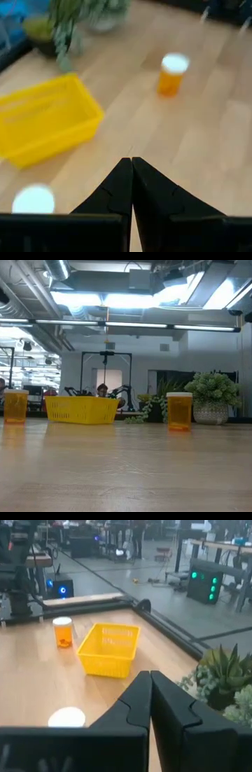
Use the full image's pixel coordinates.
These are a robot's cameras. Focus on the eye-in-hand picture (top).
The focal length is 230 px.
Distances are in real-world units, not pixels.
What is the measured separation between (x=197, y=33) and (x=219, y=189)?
1.375 ft

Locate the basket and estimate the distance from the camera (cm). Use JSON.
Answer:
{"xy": [43, 120], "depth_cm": 37.6}

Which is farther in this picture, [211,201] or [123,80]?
[123,80]

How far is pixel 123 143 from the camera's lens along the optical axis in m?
0.367

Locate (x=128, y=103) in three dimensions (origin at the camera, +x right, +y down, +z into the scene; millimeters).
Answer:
(5, -42, 424)

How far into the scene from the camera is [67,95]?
388 millimetres

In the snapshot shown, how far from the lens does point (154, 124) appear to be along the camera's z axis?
39.9 centimetres

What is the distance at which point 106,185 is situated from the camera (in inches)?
2.97

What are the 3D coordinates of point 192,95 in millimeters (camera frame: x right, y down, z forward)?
(126, -59, 453)

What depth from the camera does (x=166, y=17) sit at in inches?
25.28

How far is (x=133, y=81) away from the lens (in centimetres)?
46.3

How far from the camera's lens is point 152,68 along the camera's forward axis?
0.495 meters

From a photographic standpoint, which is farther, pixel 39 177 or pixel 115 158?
pixel 115 158

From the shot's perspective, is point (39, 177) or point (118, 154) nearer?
point (39, 177)

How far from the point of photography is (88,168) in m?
0.333

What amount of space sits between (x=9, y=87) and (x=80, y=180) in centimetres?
24.5

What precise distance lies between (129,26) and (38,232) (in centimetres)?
62.7

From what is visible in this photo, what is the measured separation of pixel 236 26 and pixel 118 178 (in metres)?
0.689
